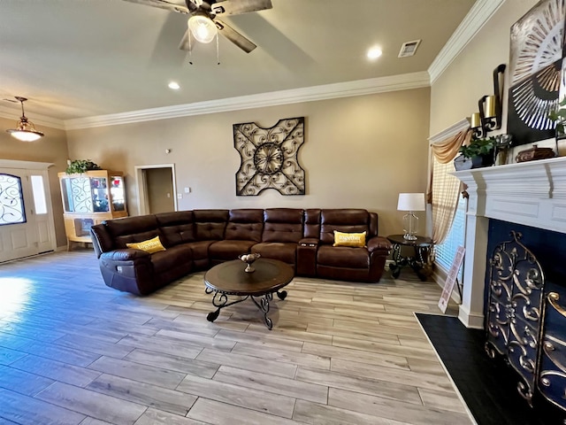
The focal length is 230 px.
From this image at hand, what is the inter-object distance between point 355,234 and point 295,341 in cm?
211

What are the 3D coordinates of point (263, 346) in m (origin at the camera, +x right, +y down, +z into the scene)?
(-0.18, 1.23, 2.06)

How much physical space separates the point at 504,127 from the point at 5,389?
14.7ft

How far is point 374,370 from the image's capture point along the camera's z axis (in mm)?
1759

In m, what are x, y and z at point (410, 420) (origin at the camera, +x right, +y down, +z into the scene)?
(0.78, 1.27, 1.38)

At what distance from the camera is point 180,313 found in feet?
8.66

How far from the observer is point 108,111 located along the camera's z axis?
5105 mm

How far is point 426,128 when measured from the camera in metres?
3.77

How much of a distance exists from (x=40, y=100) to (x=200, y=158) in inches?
122

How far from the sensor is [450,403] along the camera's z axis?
1.48 metres

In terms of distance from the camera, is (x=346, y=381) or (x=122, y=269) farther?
(x=122, y=269)

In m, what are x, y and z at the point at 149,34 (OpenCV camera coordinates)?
(-1.49, -1.99, 2.53)

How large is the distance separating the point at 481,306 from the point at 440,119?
99.9 inches

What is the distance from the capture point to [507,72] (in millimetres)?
1914

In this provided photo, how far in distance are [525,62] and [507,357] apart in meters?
2.22

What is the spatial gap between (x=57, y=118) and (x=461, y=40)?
809 cm

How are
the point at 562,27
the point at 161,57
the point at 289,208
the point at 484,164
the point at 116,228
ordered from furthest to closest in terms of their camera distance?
the point at 289,208 > the point at 116,228 > the point at 161,57 > the point at 484,164 > the point at 562,27

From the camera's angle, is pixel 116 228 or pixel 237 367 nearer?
pixel 237 367

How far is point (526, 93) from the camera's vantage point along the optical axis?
1697mm

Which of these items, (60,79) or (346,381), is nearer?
(346,381)

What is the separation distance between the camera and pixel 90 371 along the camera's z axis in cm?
182

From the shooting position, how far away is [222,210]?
15.4 feet

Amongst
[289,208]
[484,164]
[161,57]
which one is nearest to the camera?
[484,164]
